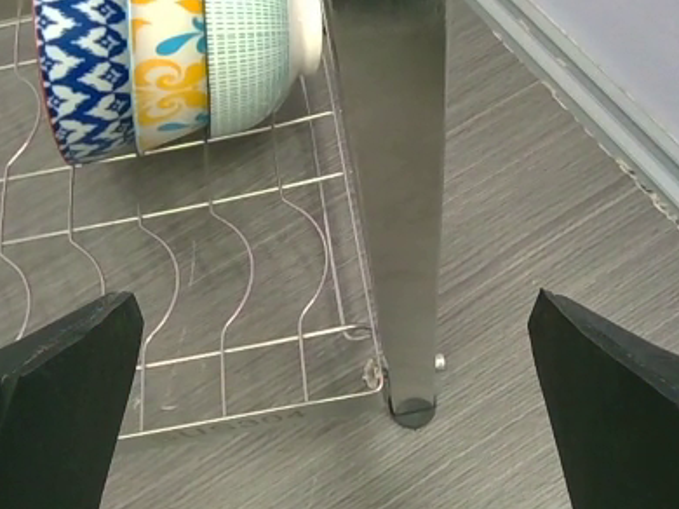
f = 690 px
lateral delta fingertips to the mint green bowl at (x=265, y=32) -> left: 33 millimetres
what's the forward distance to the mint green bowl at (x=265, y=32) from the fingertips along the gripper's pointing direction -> 188 millimetres
